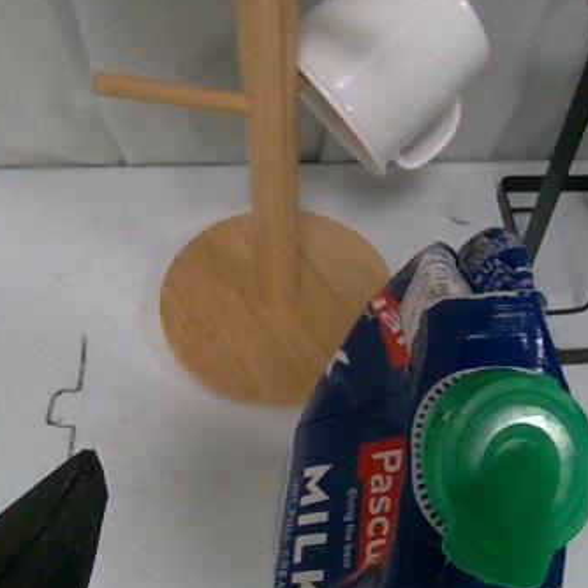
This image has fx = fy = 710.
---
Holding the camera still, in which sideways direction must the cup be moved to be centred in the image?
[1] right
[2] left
[2]
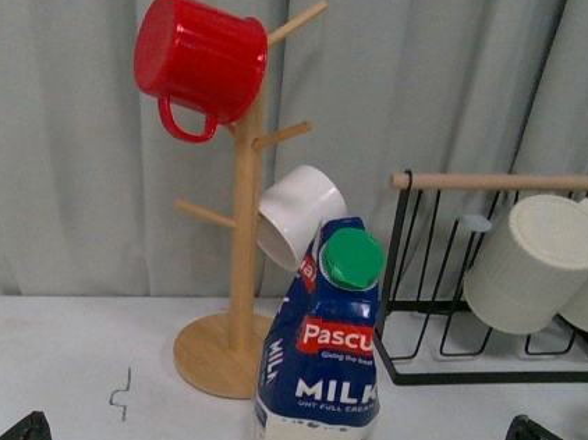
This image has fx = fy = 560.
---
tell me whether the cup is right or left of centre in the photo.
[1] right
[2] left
[2]
